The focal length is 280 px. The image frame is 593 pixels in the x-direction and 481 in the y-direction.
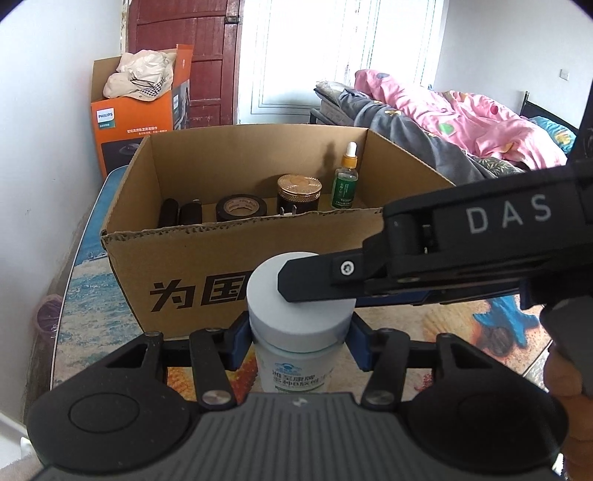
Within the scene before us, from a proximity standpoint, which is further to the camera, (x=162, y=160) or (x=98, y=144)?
(x=98, y=144)

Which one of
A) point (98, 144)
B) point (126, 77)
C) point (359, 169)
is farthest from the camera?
point (98, 144)

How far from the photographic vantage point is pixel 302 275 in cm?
10.9

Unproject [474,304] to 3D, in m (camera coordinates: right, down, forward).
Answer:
(0.211, 0.062, 0.279)

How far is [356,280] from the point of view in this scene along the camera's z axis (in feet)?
0.30

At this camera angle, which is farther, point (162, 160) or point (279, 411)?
point (162, 160)

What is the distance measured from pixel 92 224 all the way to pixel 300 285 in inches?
14.36

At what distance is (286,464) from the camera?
0.134ft

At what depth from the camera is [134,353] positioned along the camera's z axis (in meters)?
0.08

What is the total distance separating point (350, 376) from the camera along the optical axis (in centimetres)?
20.5

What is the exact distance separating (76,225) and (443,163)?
1.41 metres

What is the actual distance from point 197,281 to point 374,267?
12.9 cm

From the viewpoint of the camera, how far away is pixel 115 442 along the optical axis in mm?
38

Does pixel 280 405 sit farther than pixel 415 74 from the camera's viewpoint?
No

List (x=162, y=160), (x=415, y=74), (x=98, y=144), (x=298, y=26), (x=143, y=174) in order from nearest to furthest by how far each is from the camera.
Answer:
(x=143, y=174), (x=162, y=160), (x=98, y=144), (x=298, y=26), (x=415, y=74)

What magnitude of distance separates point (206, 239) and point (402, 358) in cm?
12.3

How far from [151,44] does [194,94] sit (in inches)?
20.72

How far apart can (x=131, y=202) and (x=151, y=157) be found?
0.12 m

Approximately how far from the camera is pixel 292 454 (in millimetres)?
43

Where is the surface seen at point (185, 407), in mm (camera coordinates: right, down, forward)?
(-26, 36, 54)

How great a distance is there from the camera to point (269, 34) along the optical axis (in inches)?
58.26

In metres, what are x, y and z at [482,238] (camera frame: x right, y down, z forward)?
(0.041, -0.003, 0.052)

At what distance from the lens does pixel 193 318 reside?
0.20 metres
